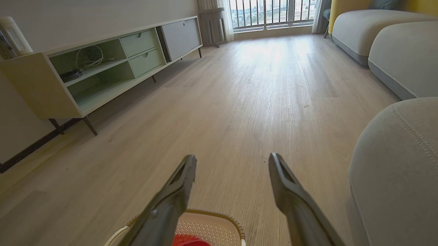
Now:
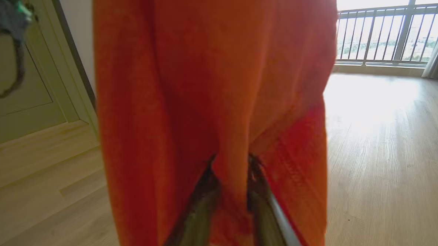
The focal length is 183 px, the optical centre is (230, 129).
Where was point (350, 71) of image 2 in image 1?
[256, 36]
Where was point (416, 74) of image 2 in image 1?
[307, 31]
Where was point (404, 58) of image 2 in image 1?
[295, 18]
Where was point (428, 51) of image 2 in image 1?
[312, 9]
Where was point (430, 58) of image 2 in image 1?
[315, 15]
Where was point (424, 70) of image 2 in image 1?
[312, 26]
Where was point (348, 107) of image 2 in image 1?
[257, 69]
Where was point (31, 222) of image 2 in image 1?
out of view
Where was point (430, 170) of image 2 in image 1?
[320, 105]
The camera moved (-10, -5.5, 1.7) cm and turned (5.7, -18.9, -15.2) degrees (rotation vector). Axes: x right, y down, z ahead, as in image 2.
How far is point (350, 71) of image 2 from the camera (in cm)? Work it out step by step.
In image 1: (256, 36)
Lens distortion: small
Without the rotation = (256, 36) rotated by (-5.7, 18.9, 15.2) degrees = (344, 67)
Parallax in x = 344 - 350 = -6 px, too small to triangulate
Estimated depth ≈ 299.1 cm
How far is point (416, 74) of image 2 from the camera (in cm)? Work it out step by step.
In image 1: (307, 31)
Lens distortion: too large to triangulate
Estimated depth ≈ 251.5 cm
